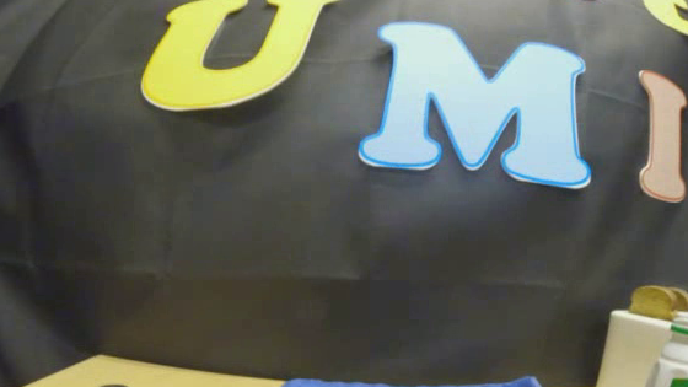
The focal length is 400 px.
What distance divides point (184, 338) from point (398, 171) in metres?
0.485

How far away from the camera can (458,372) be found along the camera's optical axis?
0.573 meters

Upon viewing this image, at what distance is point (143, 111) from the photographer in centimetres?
65.5

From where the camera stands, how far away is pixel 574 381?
55.1cm

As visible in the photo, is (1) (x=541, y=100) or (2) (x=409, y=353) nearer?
(2) (x=409, y=353)

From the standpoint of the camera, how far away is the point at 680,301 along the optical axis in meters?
0.417

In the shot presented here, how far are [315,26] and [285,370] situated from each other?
0.702 meters

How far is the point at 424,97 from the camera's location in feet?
2.146

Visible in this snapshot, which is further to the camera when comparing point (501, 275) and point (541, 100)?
point (541, 100)

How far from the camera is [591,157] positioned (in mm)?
620

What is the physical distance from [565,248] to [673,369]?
0.431 m

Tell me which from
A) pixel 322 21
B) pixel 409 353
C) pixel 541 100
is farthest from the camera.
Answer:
pixel 322 21

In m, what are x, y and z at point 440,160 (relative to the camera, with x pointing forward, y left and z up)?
(0.631, -0.151, 0.064)

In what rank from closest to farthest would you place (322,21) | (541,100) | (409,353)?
(409,353)
(541,100)
(322,21)

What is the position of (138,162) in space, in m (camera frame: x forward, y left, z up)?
(0.644, 0.370, 0.089)

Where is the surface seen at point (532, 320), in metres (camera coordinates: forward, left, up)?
(0.577, -0.314, -0.233)

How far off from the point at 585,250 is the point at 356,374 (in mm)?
466

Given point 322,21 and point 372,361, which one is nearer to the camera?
point 372,361

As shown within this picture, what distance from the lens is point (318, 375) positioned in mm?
593

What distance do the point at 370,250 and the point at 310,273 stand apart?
104mm

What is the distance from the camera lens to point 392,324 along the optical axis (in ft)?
1.951

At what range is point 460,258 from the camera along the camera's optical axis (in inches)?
23.71

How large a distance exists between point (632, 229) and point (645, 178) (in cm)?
12.6
